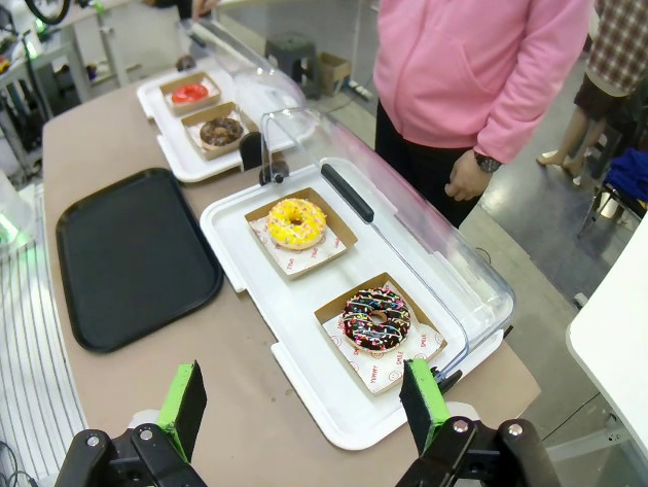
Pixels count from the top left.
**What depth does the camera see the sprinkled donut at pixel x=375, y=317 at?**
I'd say 48.9 cm.

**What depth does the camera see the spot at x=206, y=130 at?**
I'd say 74.1 cm.

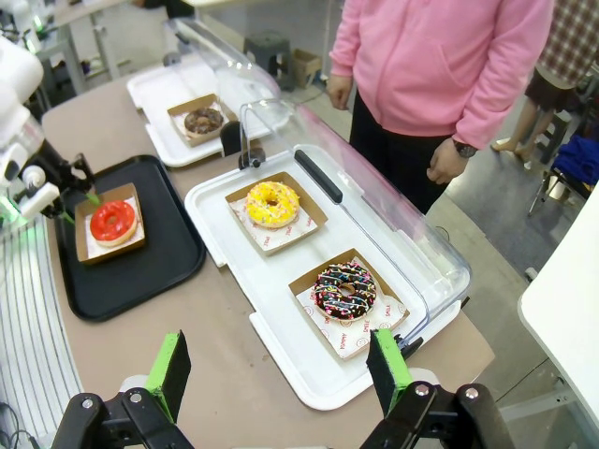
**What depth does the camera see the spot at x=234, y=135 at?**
I'd say 67.5 cm.

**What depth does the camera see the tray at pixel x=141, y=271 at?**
I'd say 53.5 cm.

